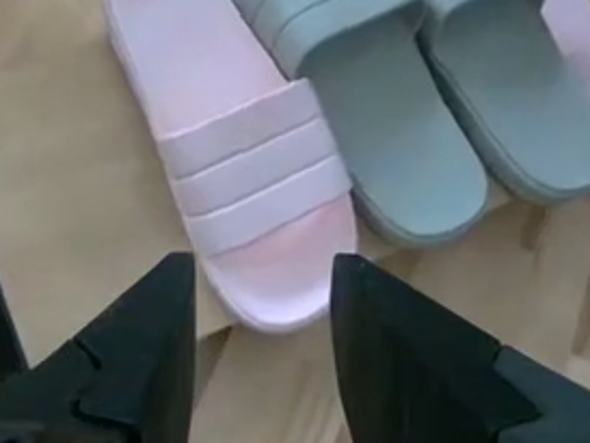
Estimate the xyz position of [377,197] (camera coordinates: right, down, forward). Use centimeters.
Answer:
(4.7, -1.5, 42.5)

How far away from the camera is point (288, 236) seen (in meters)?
0.393

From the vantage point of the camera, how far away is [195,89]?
410mm

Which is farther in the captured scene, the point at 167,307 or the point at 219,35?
the point at 219,35

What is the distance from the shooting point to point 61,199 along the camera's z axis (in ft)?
1.336

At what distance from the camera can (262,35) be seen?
42.7 cm

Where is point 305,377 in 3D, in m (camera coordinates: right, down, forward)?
(0.005, 0.100, 0.465)

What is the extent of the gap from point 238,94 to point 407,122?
109mm

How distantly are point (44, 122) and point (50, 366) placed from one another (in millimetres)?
379

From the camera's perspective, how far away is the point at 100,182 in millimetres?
416

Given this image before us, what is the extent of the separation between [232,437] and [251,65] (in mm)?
230

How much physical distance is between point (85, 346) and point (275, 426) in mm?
398

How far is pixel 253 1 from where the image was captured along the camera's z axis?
0.433 metres

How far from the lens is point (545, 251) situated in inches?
21.17

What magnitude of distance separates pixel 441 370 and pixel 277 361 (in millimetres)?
398

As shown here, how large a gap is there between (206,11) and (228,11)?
0.014 m

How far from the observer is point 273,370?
460mm

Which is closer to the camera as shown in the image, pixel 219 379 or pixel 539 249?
pixel 219 379

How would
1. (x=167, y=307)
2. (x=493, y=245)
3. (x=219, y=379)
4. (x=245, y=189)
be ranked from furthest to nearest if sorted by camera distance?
1. (x=493, y=245)
2. (x=219, y=379)
3. (x=245, y=189)
4. (x=167, y=307)

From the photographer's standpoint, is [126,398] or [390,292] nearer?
[126,398]

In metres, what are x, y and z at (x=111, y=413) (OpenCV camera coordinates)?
(-0.016, 0.016, 0.059)

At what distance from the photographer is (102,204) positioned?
41.3cm

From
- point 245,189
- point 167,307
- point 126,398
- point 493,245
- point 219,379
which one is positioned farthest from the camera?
point 493,245
